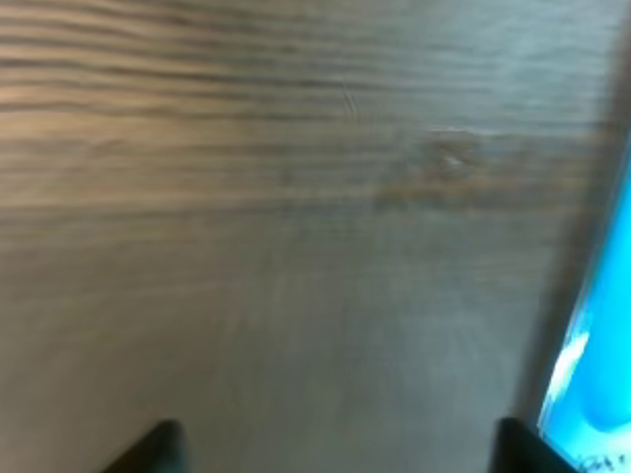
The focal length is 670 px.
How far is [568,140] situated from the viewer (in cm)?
14.3

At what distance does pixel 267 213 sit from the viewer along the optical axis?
11.9 centimetres

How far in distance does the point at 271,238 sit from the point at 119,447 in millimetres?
49

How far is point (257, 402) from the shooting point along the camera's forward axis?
0.137m

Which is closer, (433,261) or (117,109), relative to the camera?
(117,109)

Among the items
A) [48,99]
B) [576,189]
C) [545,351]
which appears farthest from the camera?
[545,351]

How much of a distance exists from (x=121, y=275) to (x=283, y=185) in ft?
0.103

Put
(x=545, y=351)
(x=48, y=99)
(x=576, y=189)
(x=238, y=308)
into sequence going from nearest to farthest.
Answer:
1. (x=48, y=99)
2. (x=238, y=308)
3. (x=576, y=189)
4. (x=545, y=351)

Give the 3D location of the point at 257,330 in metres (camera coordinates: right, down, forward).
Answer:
(-0.011, 0.018, 0.129)

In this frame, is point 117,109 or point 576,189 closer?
point 117,109

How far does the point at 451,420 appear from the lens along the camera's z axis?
167mm

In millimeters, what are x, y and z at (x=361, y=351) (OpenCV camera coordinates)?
(10, 25, 143)

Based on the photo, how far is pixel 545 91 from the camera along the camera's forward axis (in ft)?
0.440

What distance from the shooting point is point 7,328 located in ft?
0.354

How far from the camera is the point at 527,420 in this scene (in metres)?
0.182

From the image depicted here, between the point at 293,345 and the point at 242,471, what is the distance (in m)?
0.032

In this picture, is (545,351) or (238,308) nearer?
(238,308)

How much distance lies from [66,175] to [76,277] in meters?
0.018

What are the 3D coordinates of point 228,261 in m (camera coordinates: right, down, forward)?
(-0.015, 0.004, 0.120)

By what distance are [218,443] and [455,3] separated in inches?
3.83

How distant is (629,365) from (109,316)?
0.452ft

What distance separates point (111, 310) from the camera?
0.374 feet

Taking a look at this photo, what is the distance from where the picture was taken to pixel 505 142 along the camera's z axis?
13.5 centimetres
